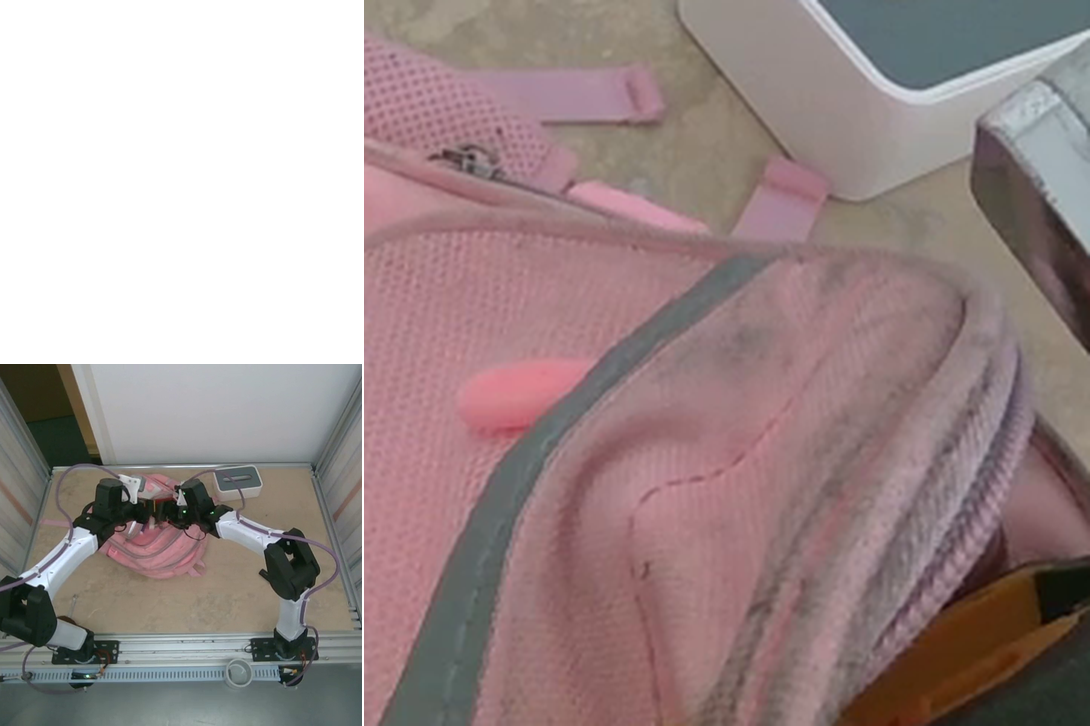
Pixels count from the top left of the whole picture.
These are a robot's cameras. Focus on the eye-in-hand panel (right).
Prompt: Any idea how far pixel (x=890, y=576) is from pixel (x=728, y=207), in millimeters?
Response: 357 mm.

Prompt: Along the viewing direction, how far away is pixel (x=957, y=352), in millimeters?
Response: 97 mm.

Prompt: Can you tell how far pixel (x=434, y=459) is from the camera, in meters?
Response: 0.21 m.

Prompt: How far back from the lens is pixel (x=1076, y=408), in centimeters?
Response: 44 cm.

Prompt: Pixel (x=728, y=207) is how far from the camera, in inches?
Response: 17 in.

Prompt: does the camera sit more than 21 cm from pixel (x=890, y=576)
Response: No.

